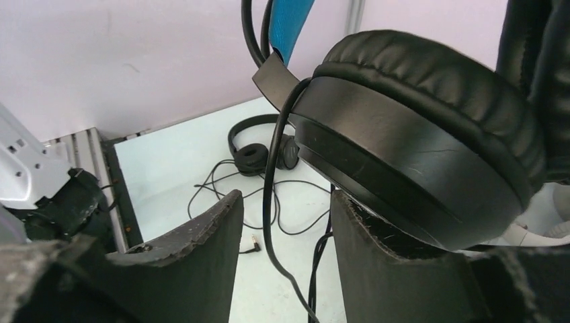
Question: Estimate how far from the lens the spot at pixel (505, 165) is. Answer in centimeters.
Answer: about 8.5 centimeters

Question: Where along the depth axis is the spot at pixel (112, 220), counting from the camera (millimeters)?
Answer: about 481 millimeters

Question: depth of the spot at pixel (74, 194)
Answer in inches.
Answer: about 14.2 inches

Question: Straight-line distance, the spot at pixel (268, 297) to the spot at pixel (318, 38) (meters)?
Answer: about 0.699 meters

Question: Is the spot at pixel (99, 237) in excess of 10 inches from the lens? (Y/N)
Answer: Y

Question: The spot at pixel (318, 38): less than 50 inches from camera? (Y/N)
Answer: Y

